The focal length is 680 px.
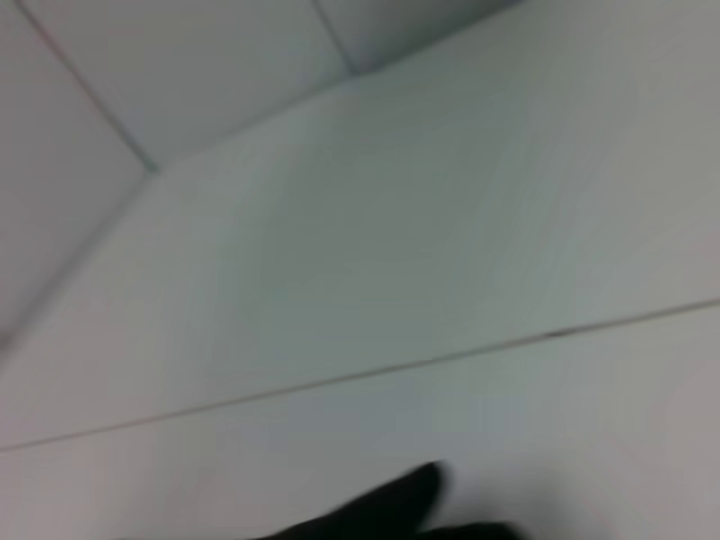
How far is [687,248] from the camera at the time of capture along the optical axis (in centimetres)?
35.9

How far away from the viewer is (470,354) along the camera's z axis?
0.38 metres

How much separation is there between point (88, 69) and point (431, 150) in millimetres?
656

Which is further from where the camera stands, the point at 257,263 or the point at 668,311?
the point at 257,263

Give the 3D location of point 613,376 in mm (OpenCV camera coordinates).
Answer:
(115, 49, 320)

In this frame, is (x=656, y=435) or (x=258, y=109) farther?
(x=258, y=109)

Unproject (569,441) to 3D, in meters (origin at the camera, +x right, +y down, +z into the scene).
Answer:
(0.090, 0.075, 0.304)

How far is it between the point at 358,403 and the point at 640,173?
226 millimetres

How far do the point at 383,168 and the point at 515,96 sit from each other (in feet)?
0.45

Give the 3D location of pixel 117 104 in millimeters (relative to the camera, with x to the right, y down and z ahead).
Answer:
(-384, -259, 1062)

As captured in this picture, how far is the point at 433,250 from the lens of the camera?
0.49m

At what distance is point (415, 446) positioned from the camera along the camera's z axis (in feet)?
1.15

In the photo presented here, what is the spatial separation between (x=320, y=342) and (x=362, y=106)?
0.43m

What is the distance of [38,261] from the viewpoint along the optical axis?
951mm

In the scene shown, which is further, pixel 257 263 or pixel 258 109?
pixel 258 109

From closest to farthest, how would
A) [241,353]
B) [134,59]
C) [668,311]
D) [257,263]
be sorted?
[668,311], [241,353], [257,263], [134,59]

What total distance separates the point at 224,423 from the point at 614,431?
0.26 metres

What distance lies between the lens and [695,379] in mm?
295

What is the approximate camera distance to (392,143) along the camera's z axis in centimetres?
68.3

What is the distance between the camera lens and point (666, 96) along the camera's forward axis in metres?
0.49

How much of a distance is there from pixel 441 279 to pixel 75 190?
756mm

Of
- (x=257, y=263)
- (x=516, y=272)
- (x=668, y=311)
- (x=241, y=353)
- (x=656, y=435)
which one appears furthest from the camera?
(x=257, y=263)

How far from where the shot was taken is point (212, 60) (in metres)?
0.98
